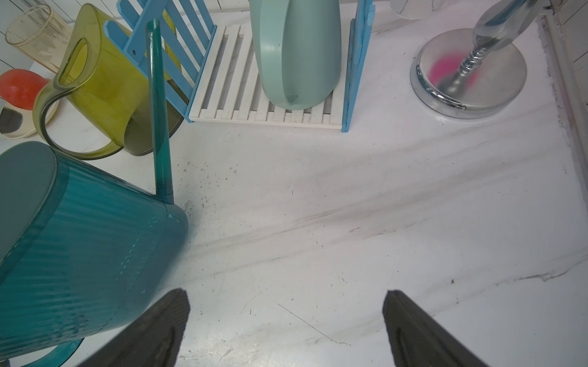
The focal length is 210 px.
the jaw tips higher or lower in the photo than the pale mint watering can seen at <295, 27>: lower
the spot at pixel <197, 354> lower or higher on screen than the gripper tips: lower
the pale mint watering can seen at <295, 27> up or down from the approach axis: up
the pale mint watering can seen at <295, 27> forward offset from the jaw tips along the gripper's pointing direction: 20.2 cm
